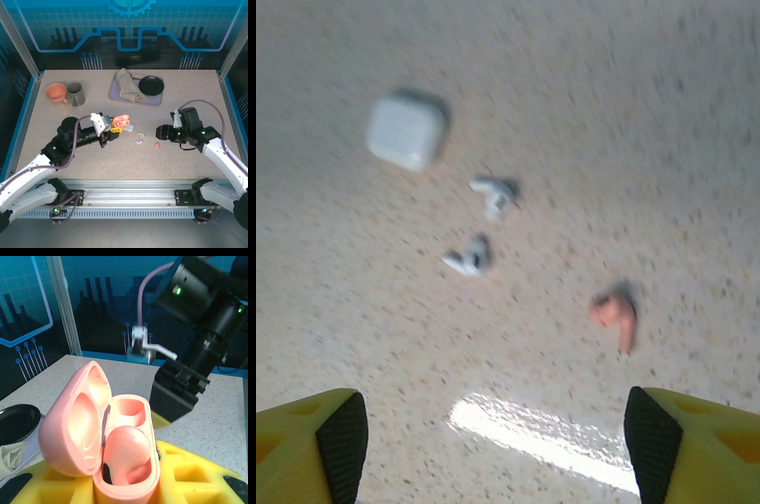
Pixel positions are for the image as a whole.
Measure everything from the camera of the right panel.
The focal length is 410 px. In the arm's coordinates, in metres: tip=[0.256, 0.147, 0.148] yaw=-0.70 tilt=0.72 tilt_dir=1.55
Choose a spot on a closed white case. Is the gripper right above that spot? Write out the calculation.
Closed white case: pixel (404, 131)
Going straight down, the gripper lands at: (622, 341)
Error right in the picture ≈ -0.127 m
Error up in the picture ≈ 0.128 m
Picture right, in the arm's axes = (cos(yaw), sin(yaw)) = (cos(-0.70), sin(-0.70)) = (0.765, -0.644)
Picture up, in the arm's axes = (-sin(yaw), cos(yaw)) = (0.644, 0.765)
Move = error right × picture right + error up × picture up = -0.127 × (0.765, -0.644) + 0.128 × (0.644, 0.765) = (-0.015, 0.180) m
New position = tip + move = (0.256, 0.147) + (-0.015, 0.180) = (0.241, 0.327) m
Length of the move = √((-0.015)² + 0.180²) = 0.181 m
Lined up (within 0.02 m)? 0.181 ≥ 0.02, so no
